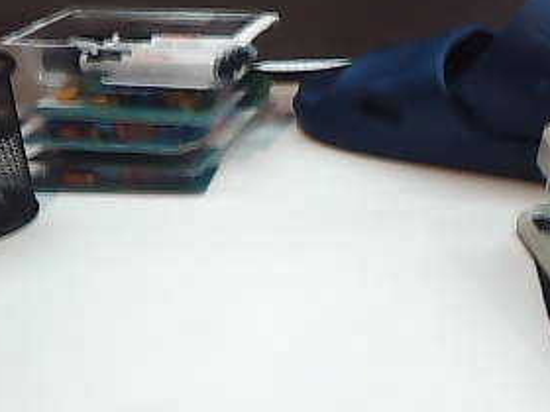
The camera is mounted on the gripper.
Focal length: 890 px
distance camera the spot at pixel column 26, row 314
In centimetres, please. Roughly 46.3 cm
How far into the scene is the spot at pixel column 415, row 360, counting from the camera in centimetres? Roughly 40.4 cm
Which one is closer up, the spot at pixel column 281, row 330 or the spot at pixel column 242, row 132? The spot at pixel column 281, row 330
